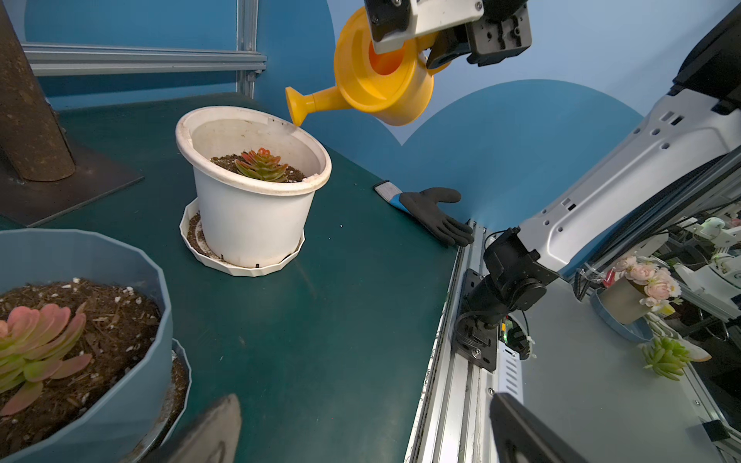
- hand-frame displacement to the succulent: 126 mm left, then 35 mm up, then 258 mm forward
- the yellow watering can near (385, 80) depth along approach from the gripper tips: 257 mm
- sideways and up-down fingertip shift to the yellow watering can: 21 mm right, then 115 mm up
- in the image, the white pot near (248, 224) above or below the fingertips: above
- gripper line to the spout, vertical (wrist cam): 93 mm up
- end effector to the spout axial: 307 mm
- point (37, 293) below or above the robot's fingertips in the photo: above
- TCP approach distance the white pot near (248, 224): 210 mm
